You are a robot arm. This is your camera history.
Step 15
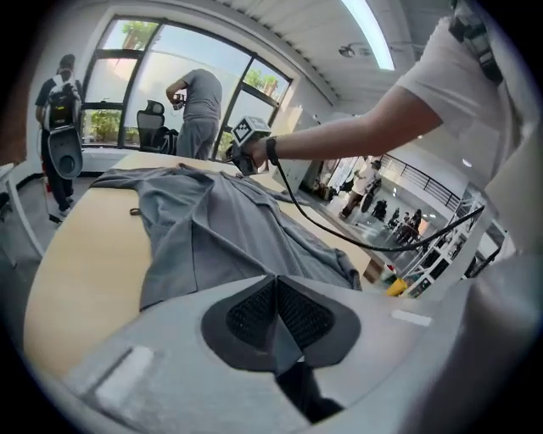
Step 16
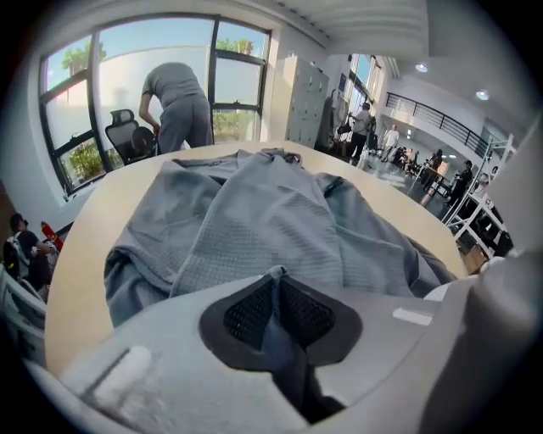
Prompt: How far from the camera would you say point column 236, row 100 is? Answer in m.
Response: ~1.6 m

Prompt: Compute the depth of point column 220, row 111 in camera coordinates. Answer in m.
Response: ~1.6 m

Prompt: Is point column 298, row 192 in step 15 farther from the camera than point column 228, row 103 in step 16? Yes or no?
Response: yes

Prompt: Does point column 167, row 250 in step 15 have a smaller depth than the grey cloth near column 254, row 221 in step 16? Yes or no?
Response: no

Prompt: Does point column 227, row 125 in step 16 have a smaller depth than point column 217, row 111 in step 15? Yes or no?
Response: no

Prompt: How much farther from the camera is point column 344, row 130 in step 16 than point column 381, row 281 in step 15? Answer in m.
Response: 1.1 m

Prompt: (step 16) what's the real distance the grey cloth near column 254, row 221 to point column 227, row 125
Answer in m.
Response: ~2.4 m

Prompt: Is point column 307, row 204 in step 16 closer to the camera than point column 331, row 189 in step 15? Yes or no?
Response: yes

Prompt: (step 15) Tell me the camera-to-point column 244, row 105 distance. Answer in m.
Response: ~1.9 m

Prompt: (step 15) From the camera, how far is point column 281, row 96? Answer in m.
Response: ~2.0 m

